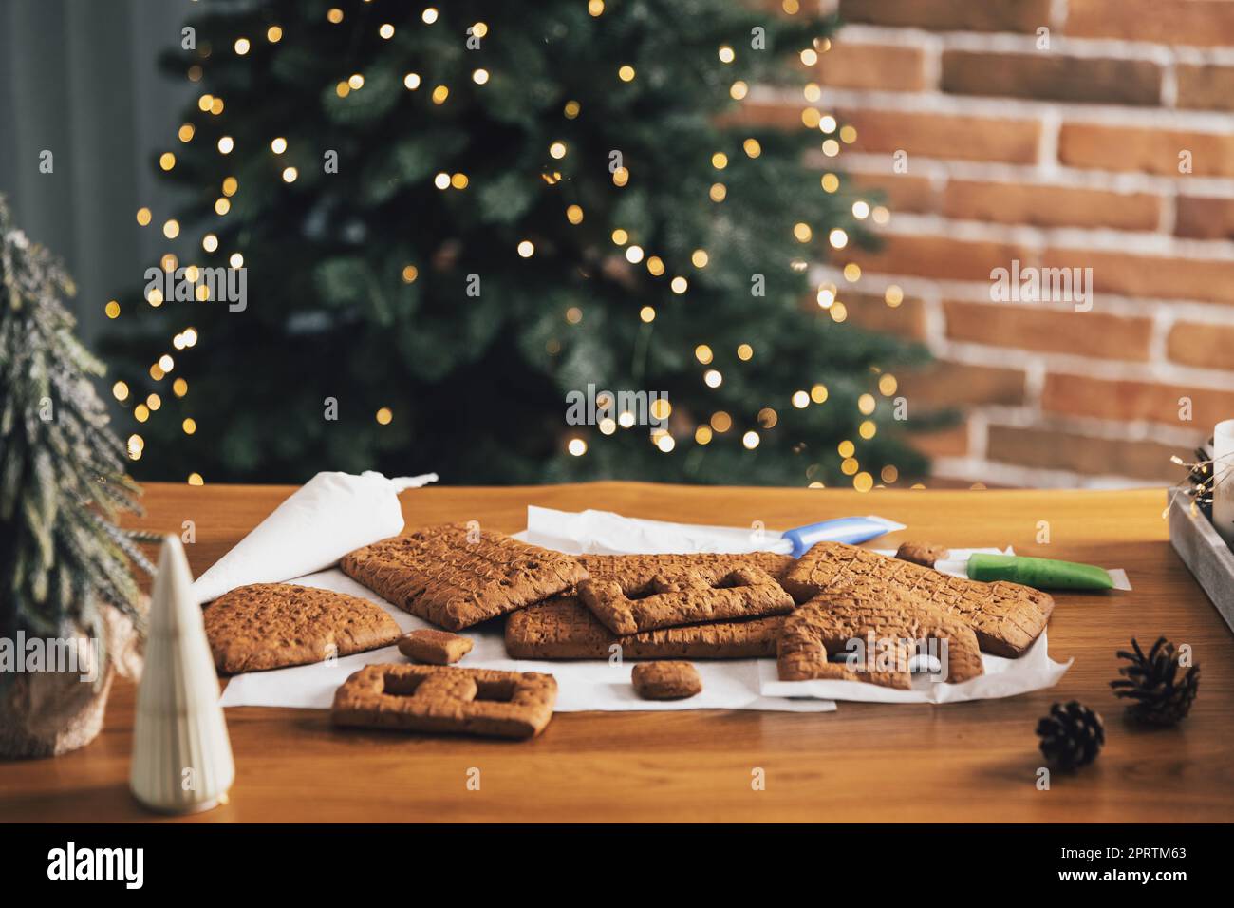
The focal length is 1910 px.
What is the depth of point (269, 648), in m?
1.032
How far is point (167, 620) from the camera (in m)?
0.892
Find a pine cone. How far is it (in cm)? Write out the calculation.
Location: (1156, 683)
Edge pixels: (1126, 650), (1185, 717)
Size in pixels = √((1185 - 1126)² + (717 - 650)²) = 89 px
Real size ≈ 4.6 cm
Distance = focal length × real size / size in pixels = 1910 × 4.6 / 89 = 98.7 cm
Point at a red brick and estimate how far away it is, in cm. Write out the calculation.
Location: (1052, 206)
Edge pixels: (943, 199), (1160, 214)
Size in pixels = √((1160 - 943)² + (214 - 199)²) = 218 px
Real size ≈ 24.6 cm
Distance = focal length × real size / size in pixels = 1910 × 24.6 / 218 = 215.5 cm
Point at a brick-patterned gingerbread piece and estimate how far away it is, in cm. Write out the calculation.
Location: (597, 640)
Edge pixels: (506, 630), (773, 643)
Size in pixels = √((773 - 506)² + (643 - 630)²) = 267 px
Real size ≈ 14.7 cm
Distance = focal length × real size / size in pixels = 1910 × 14.7 / 267 = 105.2 cm
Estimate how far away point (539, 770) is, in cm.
94.0
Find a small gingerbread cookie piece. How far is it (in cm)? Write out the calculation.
Location: (435, 646)
Edge pixels: (399, 644), (470, 649)
Size in pixels = √((470 - 399)² + (649 - 644)²) = 71 px
Real size ≈ 3.9 cm
Distance = focal length × real size / size in pixels = 1910 × 3.9 / 71 = 104.9 cm
